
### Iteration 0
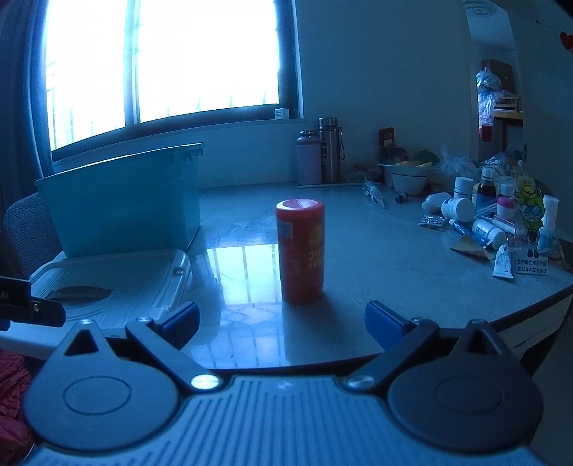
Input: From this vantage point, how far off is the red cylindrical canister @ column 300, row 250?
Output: 26 cm
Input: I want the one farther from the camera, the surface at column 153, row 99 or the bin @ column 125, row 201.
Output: the surface at column 153, row 99
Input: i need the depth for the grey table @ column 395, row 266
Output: 35 cm
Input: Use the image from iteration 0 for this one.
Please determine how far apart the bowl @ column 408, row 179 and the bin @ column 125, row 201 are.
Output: 69 cm

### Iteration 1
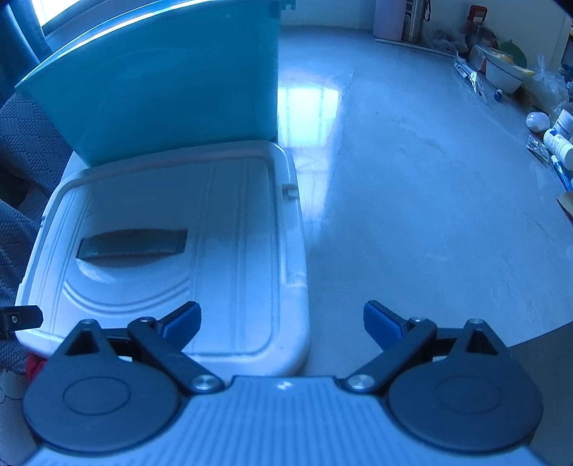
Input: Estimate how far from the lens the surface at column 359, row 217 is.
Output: 23 cm
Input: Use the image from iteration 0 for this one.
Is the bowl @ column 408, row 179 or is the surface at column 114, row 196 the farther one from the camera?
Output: the bowl @ column 408, row 179
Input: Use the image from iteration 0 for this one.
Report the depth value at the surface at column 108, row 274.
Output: 32 cm
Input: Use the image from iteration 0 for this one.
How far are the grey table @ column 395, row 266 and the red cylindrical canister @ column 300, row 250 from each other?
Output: 16 cm
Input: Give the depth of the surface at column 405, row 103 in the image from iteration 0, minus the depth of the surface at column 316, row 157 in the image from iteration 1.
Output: 61 cm
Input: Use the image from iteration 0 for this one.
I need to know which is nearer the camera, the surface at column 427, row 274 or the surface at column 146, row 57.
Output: the surface at column 427, row 274
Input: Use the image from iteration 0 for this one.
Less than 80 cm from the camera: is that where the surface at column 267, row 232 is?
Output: yes
